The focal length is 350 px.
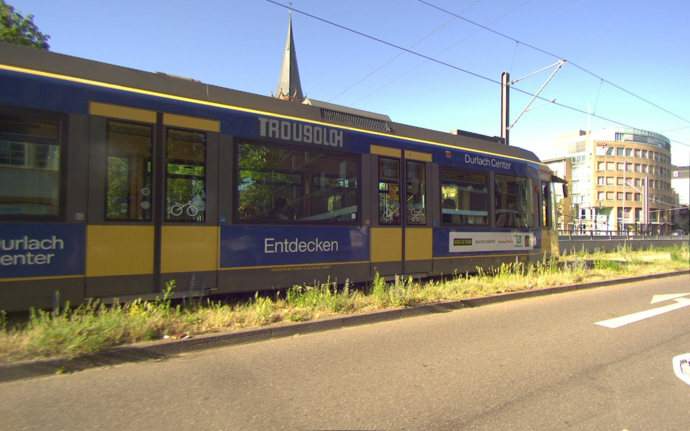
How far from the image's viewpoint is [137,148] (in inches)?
266

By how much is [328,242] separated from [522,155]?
21.0 feet

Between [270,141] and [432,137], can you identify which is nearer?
[270,141]

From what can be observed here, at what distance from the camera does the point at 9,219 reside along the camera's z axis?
3.98 m

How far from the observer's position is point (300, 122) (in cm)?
577

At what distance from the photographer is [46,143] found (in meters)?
4.23

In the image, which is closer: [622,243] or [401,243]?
[401,243]

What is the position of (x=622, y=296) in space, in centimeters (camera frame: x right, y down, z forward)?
(541, 148, 696)

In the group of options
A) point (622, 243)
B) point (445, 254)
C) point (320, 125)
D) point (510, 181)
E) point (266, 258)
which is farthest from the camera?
point (622, 243)

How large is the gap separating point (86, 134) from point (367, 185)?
16.3 feet

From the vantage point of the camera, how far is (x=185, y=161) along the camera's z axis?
4.96 metres

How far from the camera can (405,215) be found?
710 centimetres

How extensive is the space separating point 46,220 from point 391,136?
17.5 ft

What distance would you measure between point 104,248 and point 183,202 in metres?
1.08

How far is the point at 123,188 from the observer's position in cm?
461

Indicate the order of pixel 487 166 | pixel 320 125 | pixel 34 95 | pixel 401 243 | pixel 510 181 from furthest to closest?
pixel 510 181
pixel 487 166
pixel 401 243
pixel 320 125
pixel 34 95

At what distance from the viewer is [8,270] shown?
3.96m

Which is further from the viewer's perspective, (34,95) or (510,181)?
(510,181)

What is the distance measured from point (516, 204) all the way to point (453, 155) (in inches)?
104

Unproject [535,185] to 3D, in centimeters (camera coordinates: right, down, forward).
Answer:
(506, -85, 953)

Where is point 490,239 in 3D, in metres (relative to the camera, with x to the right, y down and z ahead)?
(3.35, 0.47, 8.29)

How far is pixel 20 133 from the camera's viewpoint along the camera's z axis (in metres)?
4.00

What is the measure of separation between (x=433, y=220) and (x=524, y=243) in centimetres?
334
